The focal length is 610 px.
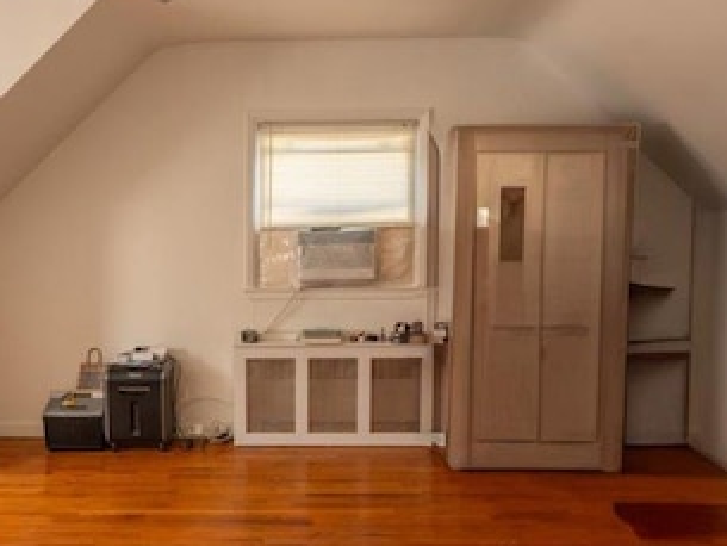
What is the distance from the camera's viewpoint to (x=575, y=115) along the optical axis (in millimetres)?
3997

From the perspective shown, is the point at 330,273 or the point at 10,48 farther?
the point at 330,273

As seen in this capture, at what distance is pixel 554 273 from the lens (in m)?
3.56

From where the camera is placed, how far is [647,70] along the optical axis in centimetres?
323

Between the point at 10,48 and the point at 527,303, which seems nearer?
the point at 10,48

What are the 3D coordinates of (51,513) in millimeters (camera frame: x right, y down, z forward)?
(-1525, 1163, 2852)

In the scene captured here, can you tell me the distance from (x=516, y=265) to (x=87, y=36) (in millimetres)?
2642

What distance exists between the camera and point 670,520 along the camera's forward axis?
10.0 ft

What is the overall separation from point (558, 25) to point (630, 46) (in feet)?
1.50

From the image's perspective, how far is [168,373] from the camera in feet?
12.2

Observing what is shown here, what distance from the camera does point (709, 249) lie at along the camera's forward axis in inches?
159

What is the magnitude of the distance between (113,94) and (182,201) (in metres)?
0.83

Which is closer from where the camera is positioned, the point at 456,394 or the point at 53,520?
the point at 53,520

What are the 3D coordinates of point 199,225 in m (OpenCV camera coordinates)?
(-1.09, -0.32, 3.89)

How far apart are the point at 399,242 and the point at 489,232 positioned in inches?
27.2

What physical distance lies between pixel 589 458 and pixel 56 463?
308 cm

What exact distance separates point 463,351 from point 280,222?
1.41 m

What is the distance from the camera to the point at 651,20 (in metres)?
2.83

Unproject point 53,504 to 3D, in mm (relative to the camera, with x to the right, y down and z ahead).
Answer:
(-1565, 1155, 2950)

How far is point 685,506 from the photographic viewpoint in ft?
10.6

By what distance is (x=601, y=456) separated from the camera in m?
3.62
